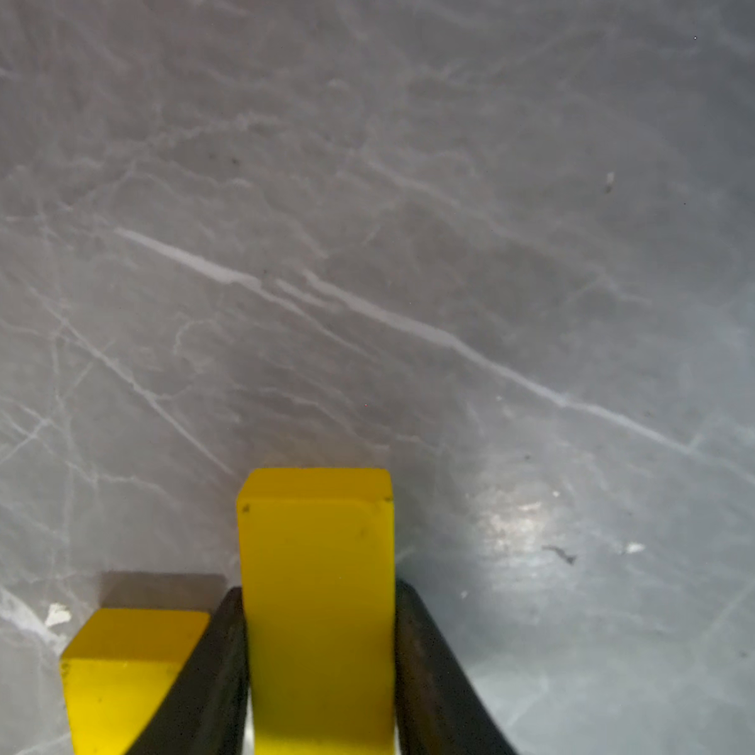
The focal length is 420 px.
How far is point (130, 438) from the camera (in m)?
0.10
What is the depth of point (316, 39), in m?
0.08
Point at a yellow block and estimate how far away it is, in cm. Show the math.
Pixel: (316, 517)
Opposite edges: (245, 613), (394, 610)
Size in pixels = sqrt((394 - 245)^2 + (613 - 610)^2) = 149 px
Real size: about 2.9 cm
Depth = focal length * real size / size in pixels = 420 * 2.9 / 149 = 8.2 cm
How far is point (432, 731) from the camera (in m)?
0.06
